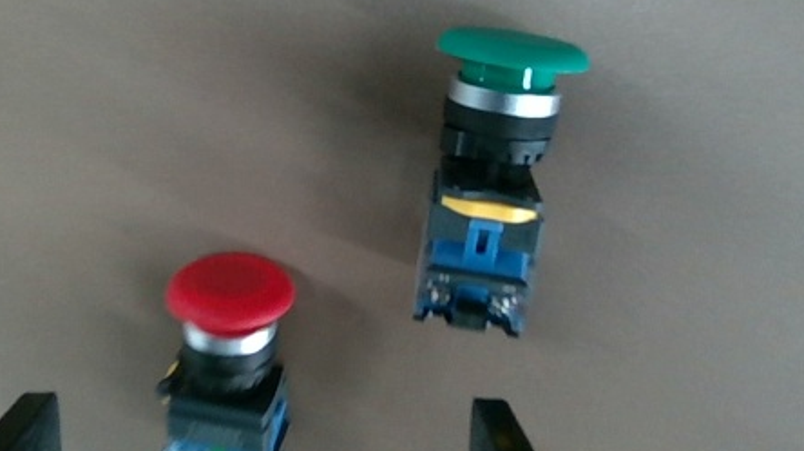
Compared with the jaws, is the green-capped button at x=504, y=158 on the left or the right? Right
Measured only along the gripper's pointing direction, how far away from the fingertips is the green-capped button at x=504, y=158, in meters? Approximately 0.021 m
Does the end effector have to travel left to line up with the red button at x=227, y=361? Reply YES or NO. YES
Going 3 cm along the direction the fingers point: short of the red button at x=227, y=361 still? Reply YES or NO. YES
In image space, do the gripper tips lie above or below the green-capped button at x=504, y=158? Below
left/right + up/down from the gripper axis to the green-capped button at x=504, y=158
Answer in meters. Right by 0.059 m and up by 0.058 m
